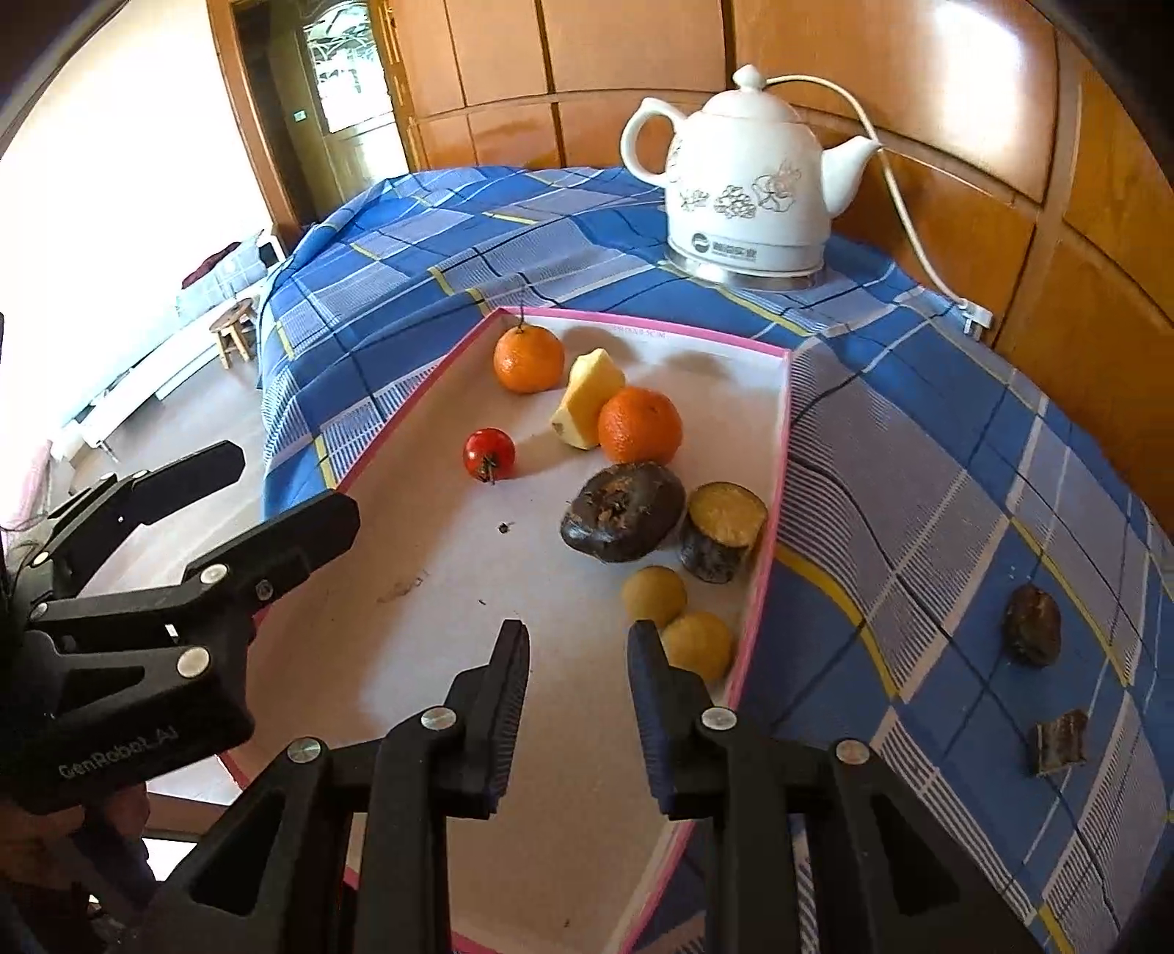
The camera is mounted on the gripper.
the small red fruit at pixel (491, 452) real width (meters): 0.025
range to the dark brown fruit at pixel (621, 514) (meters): 0.167
